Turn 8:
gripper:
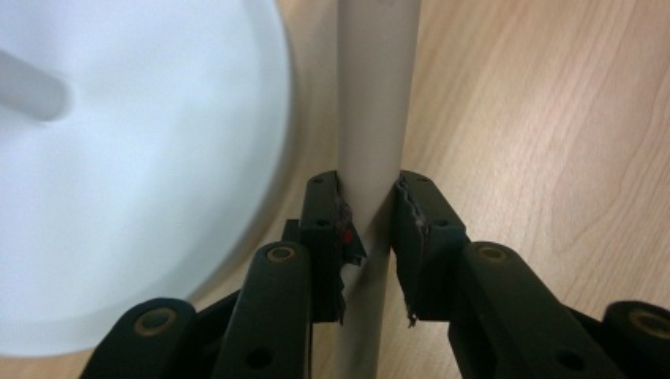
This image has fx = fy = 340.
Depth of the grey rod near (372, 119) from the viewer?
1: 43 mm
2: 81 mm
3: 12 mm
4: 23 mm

2

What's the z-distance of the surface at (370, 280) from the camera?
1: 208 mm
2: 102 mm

2

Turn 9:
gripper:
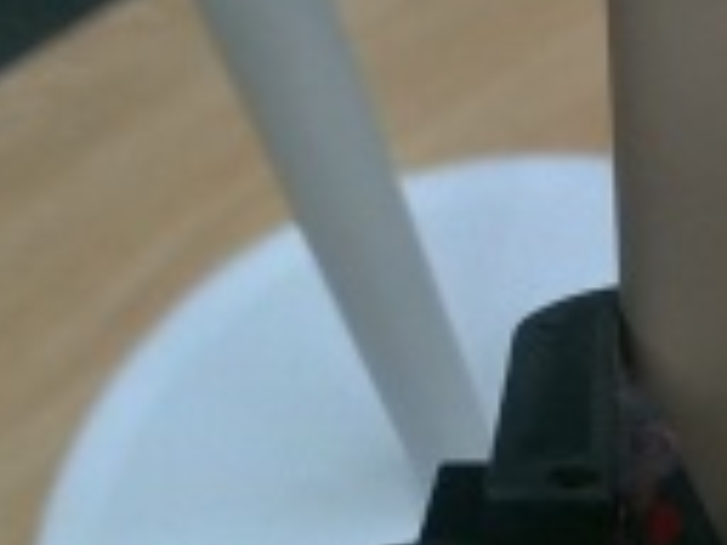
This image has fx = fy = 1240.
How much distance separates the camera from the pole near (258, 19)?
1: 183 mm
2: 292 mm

1

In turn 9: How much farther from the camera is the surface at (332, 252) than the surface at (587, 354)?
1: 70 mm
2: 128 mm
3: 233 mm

2

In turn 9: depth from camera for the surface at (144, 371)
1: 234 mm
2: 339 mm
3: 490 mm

2

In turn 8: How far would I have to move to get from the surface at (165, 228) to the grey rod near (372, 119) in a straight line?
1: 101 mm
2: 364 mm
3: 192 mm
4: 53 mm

1

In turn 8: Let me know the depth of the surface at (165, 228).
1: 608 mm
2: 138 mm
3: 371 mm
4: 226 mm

2

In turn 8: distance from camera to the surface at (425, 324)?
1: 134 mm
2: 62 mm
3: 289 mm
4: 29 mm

1

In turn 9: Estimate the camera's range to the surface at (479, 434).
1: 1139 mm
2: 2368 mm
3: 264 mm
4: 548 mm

3

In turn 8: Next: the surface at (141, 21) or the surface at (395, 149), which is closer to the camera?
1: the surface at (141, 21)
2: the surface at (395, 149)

2

